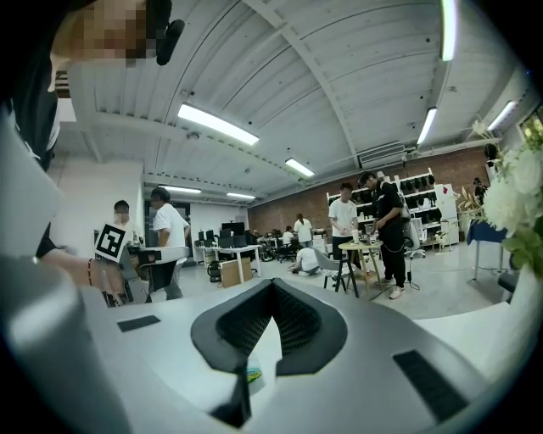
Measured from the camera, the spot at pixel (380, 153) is 2.58 m away.
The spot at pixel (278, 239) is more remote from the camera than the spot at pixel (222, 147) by 2.44 m.
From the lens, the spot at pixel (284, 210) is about 5.41 m away.
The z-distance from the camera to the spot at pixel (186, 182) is 3.44 m.
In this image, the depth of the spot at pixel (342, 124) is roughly 1.80 m.
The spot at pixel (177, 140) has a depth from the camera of 1.65 m.
